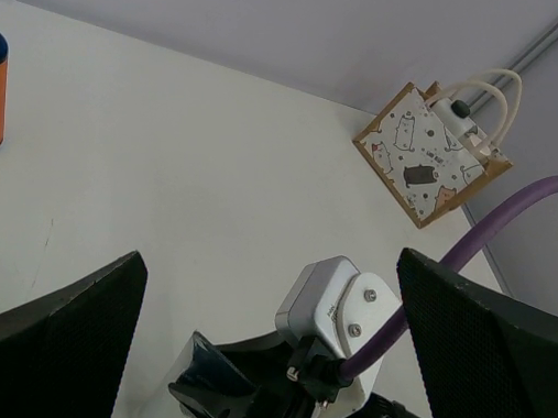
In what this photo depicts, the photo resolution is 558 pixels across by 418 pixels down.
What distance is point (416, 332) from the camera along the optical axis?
0.425 feet

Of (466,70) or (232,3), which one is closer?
(232,3)

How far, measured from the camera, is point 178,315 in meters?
0.47

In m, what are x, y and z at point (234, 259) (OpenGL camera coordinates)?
(-0.057, -0.064, -0.553)

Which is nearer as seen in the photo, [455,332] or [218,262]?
[455,332]

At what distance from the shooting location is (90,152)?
1.761 feet

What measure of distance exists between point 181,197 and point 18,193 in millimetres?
187

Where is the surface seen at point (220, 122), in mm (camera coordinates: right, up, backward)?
(-94, 139, -690)

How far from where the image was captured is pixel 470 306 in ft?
0.31

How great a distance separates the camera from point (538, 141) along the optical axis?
914 mm

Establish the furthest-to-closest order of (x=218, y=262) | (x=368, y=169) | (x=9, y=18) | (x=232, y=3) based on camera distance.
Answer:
(x=368, y=169) → (x=232, y=3) → (x=9, y=18) → (x=218, y=262)

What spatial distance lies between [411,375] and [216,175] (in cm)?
38.8

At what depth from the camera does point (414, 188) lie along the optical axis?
2.567ft

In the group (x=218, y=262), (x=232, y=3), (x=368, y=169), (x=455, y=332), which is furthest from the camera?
(x=368, y=169)

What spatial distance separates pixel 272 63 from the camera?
820 millimetres

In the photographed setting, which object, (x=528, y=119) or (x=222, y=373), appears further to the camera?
(x=528, y=119)

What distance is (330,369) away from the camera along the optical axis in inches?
7.00

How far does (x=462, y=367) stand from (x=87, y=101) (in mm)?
597

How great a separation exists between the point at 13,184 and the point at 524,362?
51.6cm

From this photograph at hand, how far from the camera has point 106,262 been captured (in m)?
0.47

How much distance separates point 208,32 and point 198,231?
0.38 m

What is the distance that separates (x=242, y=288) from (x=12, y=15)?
1.651 ft

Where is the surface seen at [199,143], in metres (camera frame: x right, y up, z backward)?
(-0.118, 0.097, -0.640)
